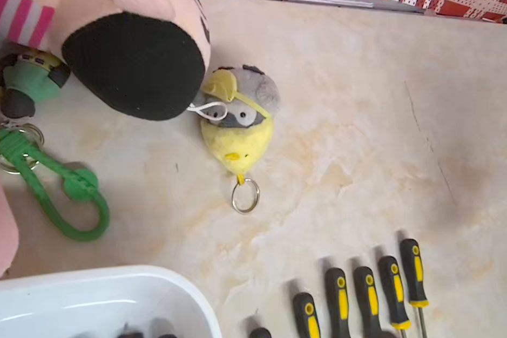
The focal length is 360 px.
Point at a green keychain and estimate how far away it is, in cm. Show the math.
Position in the image: (12, 145)
Edge pixels: (10, 125), (102, 232)
Apparent size = sqrt((102 - 10)^2 + (232 - 125)^2) = 141 px
True size ≈ 9.2 cm
Depth = focal length * true size / apparent size = 360 * 9.2 / 141 = 23.5 cm
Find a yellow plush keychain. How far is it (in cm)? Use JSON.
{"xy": [238, 100], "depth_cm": 28.5}
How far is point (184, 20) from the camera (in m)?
0.22
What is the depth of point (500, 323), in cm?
41.7
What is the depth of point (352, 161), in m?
0.39
